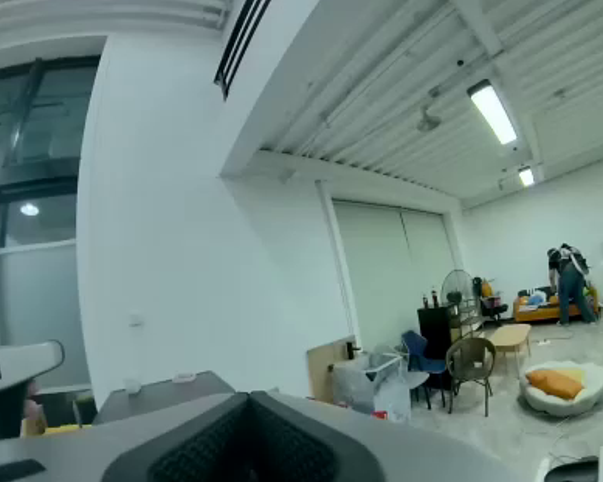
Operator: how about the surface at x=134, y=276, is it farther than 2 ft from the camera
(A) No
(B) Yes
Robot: B
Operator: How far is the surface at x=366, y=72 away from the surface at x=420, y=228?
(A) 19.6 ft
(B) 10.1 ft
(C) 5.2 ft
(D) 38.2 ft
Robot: B
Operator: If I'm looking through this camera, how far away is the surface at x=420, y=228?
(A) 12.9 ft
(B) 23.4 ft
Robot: A
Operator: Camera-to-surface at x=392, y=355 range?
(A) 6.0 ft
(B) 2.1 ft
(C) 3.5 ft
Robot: A
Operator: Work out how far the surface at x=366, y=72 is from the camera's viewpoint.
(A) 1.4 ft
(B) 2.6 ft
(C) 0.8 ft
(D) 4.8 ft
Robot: D
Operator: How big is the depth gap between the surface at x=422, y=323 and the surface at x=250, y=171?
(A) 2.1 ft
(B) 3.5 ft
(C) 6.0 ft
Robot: A
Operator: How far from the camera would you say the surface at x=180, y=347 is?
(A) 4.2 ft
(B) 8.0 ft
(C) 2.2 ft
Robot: A
